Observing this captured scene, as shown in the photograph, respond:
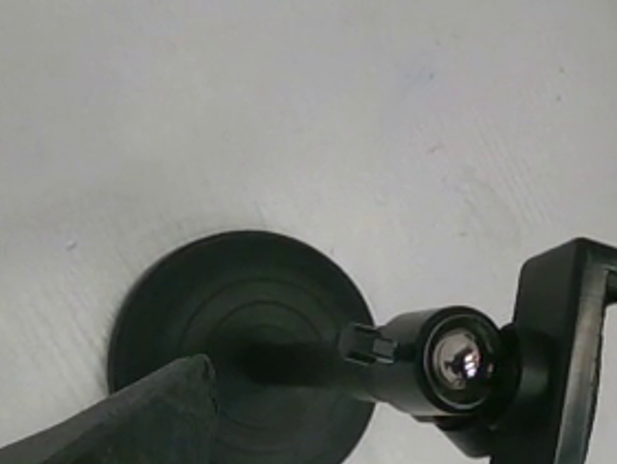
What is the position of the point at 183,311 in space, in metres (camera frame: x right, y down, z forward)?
(-0.047, 0.031, 0.351)

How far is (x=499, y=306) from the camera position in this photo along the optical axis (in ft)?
1.37

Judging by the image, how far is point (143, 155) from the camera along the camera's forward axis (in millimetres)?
369

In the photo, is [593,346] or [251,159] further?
[251,159]

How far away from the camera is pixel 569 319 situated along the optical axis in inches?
7.93

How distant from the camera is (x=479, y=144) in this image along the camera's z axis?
16.81 inches

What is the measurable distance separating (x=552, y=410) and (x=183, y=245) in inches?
8.04

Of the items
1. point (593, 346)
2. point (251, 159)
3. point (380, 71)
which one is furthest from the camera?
point (380, 71)

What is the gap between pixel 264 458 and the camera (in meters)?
0.35

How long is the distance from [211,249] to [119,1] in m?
0.11

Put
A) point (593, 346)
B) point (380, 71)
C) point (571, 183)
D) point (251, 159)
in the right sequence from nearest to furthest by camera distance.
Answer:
point (593, 346)
point (251, 159)
point (380, 71)
point (571, 183)

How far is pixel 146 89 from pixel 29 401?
131 millimetres

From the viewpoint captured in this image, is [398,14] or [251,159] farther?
[398,14]

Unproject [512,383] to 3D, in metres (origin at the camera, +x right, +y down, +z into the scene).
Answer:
(0.049, 0.037, 0.203)

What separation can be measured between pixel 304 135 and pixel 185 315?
9.9 cm

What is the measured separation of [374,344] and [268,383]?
0.504ft

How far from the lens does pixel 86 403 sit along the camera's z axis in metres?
0.35

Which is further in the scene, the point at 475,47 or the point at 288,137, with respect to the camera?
the point at 475,47

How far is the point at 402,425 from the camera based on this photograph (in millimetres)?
389

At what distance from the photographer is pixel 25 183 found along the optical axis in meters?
0.35

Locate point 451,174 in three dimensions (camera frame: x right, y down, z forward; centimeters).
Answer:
(7.0, -2.8, 41.8)

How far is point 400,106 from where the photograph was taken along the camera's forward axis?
41.4 cm

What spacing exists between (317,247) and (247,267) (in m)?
0.04
